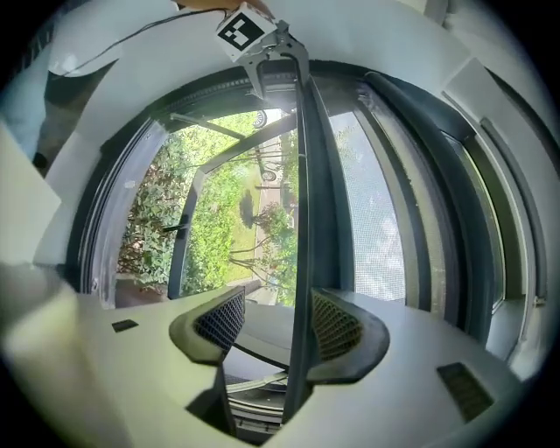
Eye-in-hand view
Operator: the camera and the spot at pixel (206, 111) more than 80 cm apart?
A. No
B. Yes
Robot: A
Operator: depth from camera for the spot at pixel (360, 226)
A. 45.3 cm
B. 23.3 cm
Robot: B
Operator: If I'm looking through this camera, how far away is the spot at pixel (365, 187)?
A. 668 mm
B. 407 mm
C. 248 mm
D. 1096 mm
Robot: C
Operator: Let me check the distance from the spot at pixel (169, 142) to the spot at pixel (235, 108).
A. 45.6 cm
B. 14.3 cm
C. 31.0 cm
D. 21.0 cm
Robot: A
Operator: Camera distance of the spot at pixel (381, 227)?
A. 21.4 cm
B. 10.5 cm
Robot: A
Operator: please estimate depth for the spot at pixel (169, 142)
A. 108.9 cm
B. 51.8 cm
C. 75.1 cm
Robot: B
